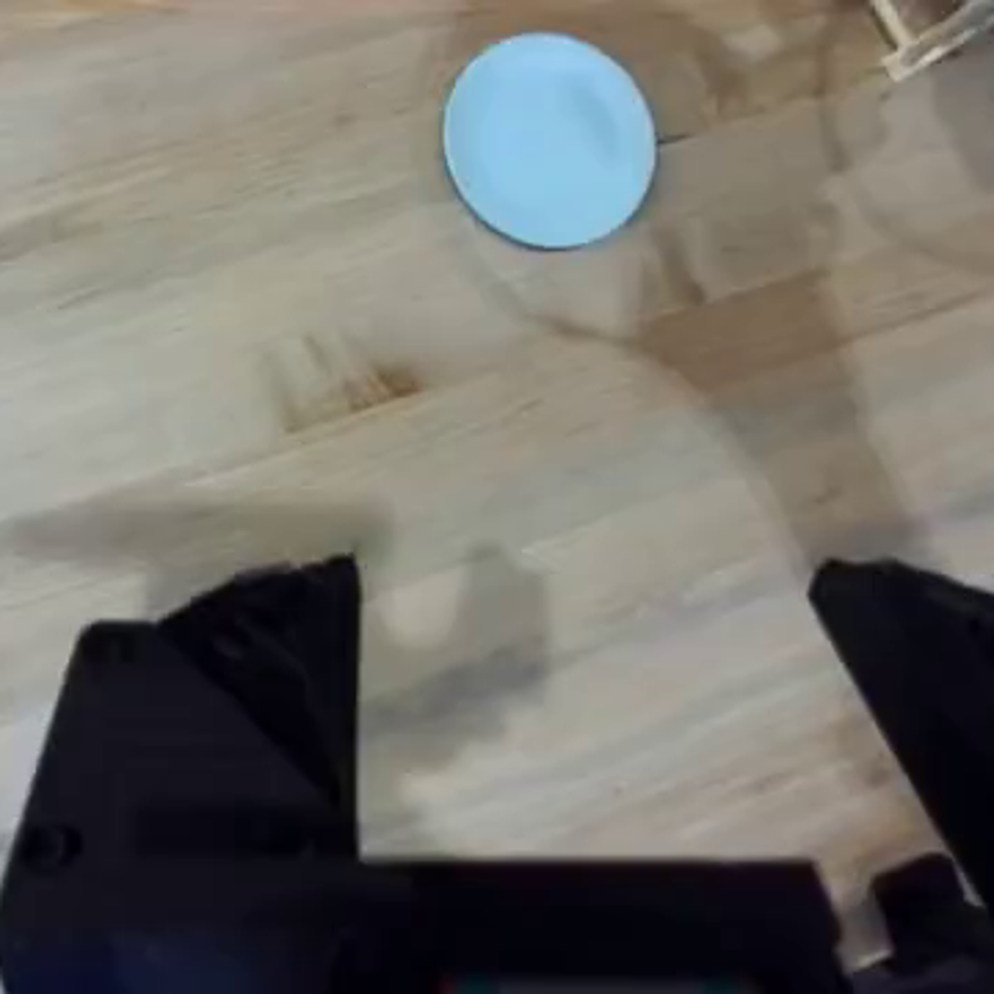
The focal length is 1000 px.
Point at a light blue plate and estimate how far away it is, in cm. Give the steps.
Pixel: (548, 125)
Opposite edges: (445, 140), (655, 140)
Size in pixels = 655 - 445 = 210 px
True size ≈ 11.4 cm
Depth = focal length * true size / size in pixels = 1000 * 11.4 / 210 = 54.3 cm
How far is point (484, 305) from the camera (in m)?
0.523
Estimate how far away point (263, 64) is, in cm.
51.5
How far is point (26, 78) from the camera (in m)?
0.496
